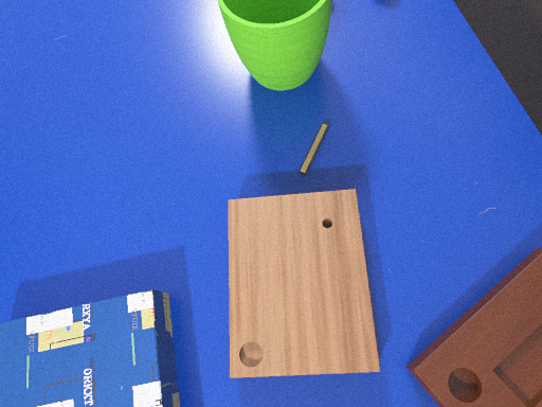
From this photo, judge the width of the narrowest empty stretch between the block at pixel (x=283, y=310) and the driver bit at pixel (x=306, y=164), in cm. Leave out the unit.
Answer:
2
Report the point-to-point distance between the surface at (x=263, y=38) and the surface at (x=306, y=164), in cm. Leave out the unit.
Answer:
10
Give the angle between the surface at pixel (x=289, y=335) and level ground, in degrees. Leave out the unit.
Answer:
0
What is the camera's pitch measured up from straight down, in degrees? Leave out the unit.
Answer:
20
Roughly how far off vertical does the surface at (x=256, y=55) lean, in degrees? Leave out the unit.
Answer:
4
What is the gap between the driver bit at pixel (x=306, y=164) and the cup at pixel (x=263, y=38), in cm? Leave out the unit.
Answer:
4
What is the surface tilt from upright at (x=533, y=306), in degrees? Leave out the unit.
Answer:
90
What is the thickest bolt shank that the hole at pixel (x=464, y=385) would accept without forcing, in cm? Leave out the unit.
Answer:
2
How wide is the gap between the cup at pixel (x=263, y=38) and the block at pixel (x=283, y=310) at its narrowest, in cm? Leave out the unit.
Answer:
10
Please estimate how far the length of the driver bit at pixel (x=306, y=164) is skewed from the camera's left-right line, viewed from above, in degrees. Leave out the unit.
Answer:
65
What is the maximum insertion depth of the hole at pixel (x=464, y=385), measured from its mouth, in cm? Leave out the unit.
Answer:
1
